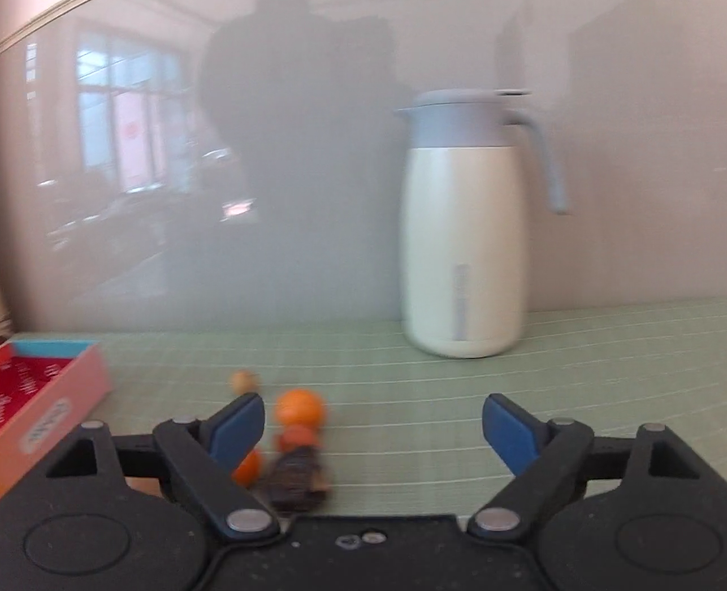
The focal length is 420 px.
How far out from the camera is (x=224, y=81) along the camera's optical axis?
18.29 inches

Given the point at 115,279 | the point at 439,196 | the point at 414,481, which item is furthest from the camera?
the point at 115,279

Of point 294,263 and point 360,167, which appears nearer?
point 360,167

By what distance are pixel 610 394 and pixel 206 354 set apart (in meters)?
0.429

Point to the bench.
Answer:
(639, 367)

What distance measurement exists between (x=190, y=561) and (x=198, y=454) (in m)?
0.033

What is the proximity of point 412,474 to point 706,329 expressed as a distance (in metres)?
0.413

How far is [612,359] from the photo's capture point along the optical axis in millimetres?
374

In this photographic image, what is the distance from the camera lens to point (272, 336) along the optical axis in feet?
1.634

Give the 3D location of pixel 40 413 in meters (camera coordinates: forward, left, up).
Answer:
(0.276, 0.283, -0.101)

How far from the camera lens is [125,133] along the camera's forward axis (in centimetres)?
49.5

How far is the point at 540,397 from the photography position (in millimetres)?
339

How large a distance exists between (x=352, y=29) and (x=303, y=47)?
0.063 metres

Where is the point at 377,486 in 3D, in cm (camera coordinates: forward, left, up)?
(26.7, -0.9, -13.0)

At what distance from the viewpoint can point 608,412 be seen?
0.989 feet

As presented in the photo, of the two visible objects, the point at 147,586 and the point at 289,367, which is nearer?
the point at 147,586

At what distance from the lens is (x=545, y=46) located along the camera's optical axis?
41.5 centimetres

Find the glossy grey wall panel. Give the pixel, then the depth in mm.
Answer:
[328,142], 482 mm

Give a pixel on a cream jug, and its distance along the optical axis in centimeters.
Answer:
(464, 249), 38.0 centimeters

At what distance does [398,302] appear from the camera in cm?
53.8
